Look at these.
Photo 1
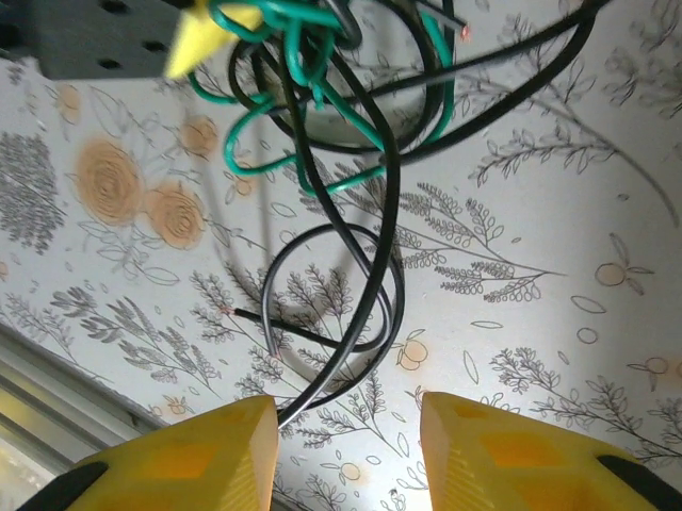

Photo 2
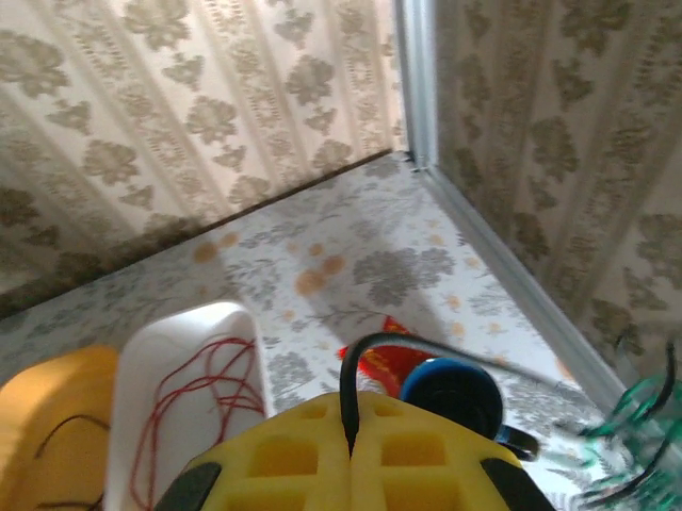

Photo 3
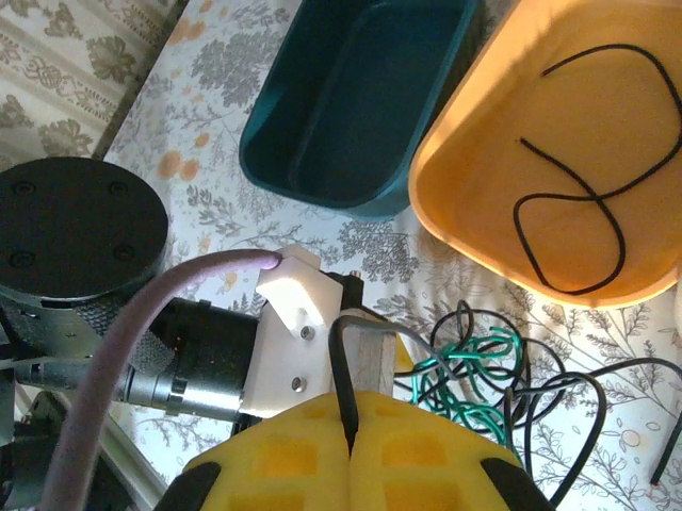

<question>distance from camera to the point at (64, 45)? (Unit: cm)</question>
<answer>approximately 56.7 cm</answer>
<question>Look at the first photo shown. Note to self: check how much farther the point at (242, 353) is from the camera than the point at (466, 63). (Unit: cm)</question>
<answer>approximately 6.9 cm</answer>
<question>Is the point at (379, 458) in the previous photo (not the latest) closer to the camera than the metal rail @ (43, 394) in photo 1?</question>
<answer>yes</answer>
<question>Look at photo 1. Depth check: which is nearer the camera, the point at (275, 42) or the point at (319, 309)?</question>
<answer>the point at (275, 42)</answer>
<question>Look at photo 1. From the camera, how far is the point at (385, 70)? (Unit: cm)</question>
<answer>approximately 14.5 cm</answer>
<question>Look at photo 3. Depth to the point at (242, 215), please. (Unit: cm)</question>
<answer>approximately 42.9 cm</answer>
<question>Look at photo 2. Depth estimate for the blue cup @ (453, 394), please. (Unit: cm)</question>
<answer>approximately 42.5 cm</answer>
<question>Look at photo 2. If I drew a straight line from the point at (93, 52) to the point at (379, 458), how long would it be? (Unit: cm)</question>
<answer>approximately 52.9 cm</answer>
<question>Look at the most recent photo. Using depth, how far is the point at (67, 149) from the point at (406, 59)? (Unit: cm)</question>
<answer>approximately 52.7 cm</answer>
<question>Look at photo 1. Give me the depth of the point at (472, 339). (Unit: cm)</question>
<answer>approximately 15.6 cm</answer>
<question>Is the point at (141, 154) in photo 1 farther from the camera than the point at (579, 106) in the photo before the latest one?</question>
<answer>no</answer>
